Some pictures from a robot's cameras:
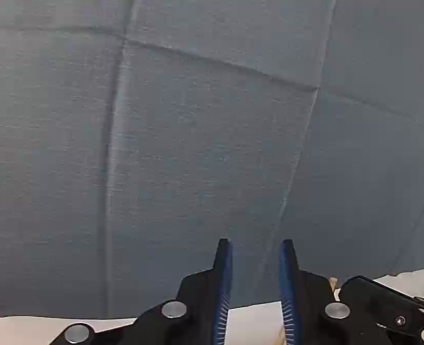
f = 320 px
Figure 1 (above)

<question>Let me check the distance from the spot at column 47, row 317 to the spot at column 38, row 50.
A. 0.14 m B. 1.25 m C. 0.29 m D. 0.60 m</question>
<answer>C.</answer>
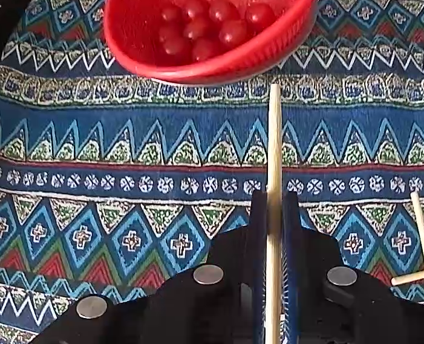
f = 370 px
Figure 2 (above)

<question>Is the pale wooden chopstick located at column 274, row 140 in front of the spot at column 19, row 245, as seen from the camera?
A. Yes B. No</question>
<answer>A.</answer>
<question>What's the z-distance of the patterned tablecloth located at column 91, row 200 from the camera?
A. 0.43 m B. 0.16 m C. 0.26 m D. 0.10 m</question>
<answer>C.</answer>
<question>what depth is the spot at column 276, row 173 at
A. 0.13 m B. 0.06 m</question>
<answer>A.</answer>
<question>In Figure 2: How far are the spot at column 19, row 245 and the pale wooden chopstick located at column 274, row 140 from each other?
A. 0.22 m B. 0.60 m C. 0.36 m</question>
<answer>A.</answer>
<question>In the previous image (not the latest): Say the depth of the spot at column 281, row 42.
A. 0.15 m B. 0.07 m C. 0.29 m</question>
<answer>C.</answer>
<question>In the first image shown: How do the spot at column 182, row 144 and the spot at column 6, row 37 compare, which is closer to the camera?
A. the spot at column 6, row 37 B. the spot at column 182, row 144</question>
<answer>A.</answer>
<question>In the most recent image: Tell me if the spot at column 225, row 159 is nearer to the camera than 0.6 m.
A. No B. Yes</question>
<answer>B.</answer>
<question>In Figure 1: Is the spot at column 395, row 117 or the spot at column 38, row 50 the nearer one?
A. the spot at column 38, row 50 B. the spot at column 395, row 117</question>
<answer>A.</answer>
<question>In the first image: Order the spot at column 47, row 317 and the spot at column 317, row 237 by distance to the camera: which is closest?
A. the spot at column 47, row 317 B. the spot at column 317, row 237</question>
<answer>A.</answer>
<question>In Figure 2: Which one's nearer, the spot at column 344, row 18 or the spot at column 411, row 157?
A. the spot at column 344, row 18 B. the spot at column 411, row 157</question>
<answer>B.</answer>
